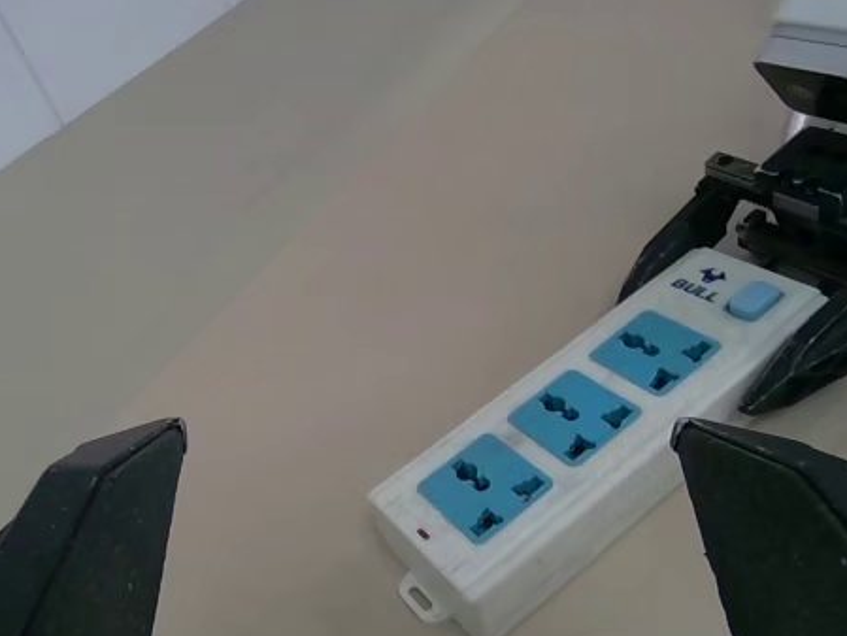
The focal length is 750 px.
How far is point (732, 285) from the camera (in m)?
0.28
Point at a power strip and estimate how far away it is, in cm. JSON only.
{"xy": [504, 510], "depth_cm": 23.5}
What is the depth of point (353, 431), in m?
0.32
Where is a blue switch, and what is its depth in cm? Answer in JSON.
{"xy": [757, 297], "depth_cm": 26.2}
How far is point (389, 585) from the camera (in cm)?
25.9
